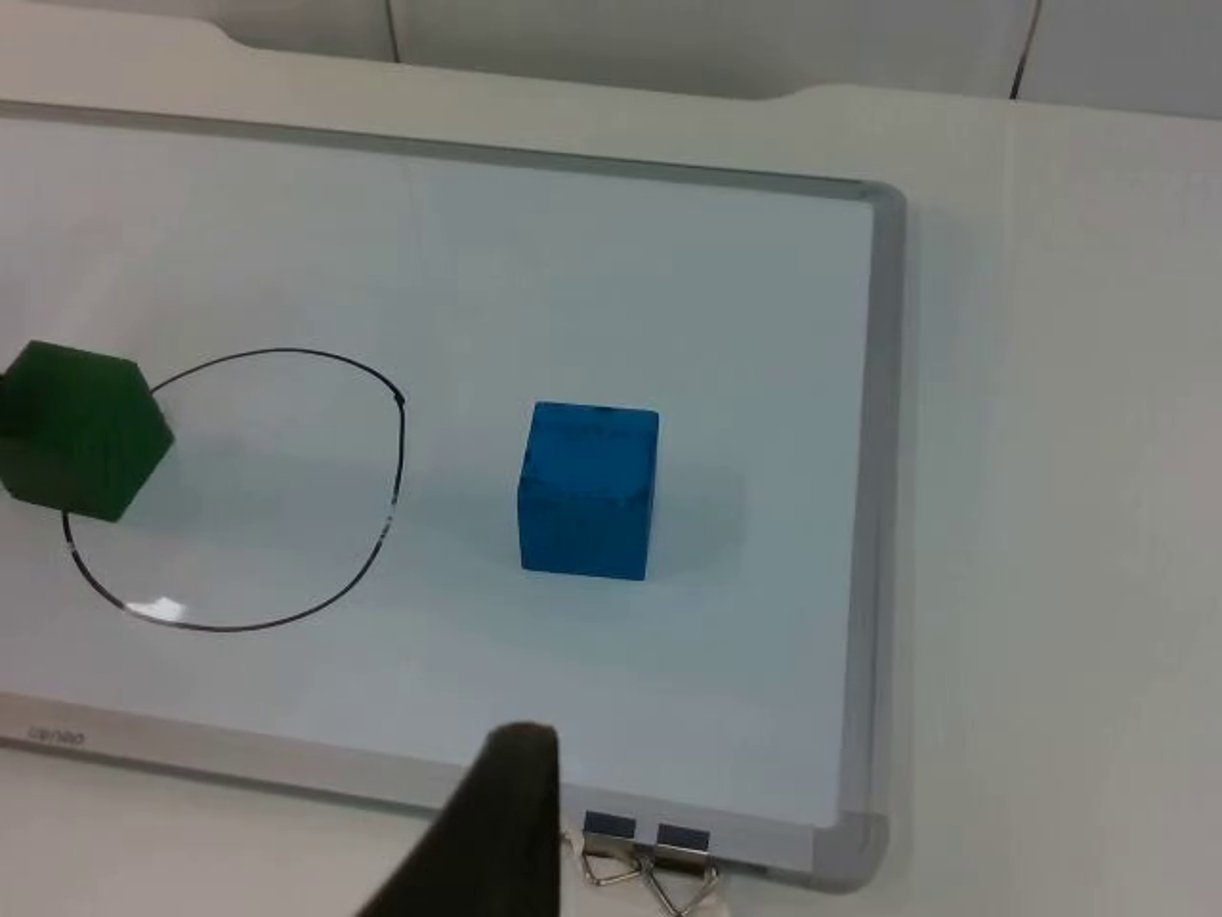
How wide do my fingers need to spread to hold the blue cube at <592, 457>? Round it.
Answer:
5cm.
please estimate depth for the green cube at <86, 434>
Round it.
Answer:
46cm.
